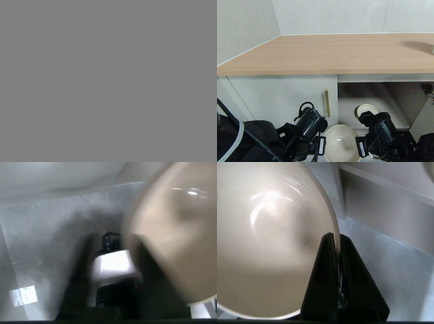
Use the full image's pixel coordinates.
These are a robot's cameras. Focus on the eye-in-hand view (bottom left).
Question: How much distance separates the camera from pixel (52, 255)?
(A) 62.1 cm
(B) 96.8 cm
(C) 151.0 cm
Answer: A

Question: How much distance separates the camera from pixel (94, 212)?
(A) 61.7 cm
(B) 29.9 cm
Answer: A

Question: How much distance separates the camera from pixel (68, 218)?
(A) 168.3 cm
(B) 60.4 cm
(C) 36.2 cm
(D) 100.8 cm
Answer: B

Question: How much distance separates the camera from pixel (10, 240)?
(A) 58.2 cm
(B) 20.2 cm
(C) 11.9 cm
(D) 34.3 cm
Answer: A

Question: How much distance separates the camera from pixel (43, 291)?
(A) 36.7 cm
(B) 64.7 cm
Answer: B

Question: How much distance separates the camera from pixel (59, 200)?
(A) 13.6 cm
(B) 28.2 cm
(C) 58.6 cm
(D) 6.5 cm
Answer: C

